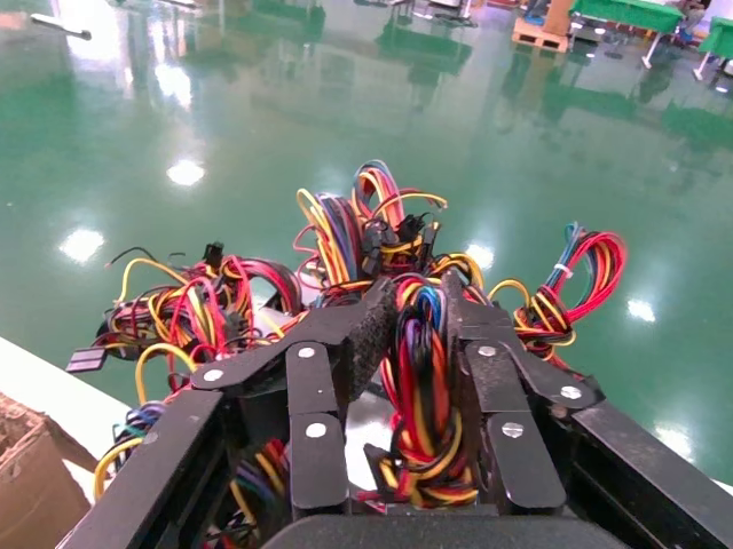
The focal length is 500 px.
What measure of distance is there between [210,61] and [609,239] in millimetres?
3825

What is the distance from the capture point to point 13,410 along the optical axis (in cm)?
33.8

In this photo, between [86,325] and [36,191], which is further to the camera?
[36,191]

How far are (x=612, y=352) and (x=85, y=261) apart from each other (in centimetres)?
208.1

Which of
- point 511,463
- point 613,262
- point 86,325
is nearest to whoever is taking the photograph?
point 511,463

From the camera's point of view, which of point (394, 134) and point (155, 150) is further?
point (394, 134)

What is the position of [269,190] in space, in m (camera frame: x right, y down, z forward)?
(-0.468, -0.409, 2.446)

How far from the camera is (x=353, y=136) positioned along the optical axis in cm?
301.7

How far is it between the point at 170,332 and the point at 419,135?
304.4 cm

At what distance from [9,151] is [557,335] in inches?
110.68

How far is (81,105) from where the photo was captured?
9.279 ft

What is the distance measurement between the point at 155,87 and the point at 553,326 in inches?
132.98

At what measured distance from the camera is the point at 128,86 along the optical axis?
10.186 ft

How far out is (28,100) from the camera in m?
2.79

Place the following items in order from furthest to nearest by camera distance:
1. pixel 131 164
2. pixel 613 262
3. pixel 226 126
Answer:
pixel 226 126 > pixel 131 164 > pixel 613 262

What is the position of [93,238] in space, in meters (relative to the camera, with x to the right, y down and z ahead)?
(-1.086, -0.144, 2.010)

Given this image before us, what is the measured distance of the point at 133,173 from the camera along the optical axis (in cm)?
239.2

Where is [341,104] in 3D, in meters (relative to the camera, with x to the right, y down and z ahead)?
(-0.162, -1.139, 3.361)

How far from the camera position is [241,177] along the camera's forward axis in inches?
98.18

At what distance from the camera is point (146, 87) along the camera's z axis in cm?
312.2

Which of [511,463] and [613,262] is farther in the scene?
[613,262]

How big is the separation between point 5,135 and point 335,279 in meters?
2.88

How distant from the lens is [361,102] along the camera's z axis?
11.273ft
